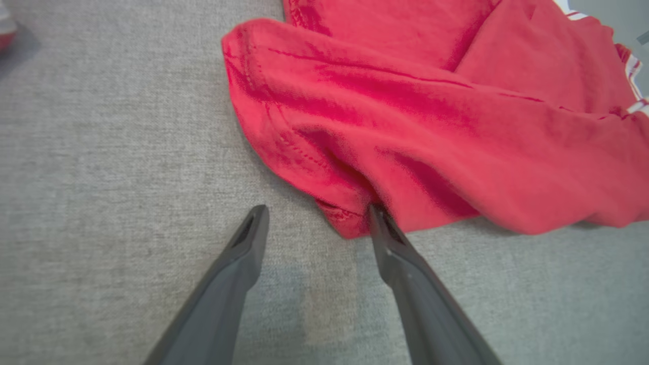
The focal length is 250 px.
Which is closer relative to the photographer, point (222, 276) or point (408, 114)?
point (222, 276)

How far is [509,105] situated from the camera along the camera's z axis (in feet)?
0.41

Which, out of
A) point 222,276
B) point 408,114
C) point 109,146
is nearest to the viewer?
point 222,276

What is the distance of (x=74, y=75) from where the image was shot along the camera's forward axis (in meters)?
0.10

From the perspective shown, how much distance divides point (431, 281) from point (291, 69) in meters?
0.09

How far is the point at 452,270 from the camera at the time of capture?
12.3 cm

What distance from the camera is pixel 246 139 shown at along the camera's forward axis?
0.11 meters

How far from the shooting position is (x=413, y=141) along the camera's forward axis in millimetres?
101

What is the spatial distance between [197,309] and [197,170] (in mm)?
56

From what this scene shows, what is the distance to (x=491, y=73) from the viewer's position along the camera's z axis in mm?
151

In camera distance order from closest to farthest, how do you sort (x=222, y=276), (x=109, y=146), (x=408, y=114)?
(x=222, y=276), (x=109, y=146), (x=408, y=114)

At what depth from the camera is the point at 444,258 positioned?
12.4 centimetres

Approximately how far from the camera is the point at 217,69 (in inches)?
4.48

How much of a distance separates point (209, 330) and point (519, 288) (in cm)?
15.7

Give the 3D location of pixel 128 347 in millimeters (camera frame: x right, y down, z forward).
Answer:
(-64, 51, 79)

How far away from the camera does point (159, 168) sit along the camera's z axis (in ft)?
0.31

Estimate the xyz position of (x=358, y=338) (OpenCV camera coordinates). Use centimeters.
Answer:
(1.5, 6.1, 10.2)

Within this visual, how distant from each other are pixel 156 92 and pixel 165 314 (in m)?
0.09

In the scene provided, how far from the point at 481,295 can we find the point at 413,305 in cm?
8.6

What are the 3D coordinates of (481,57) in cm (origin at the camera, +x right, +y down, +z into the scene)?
(9.6, -8.2, 14.6)

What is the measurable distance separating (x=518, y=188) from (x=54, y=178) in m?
0.20

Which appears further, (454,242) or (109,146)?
(454,242)
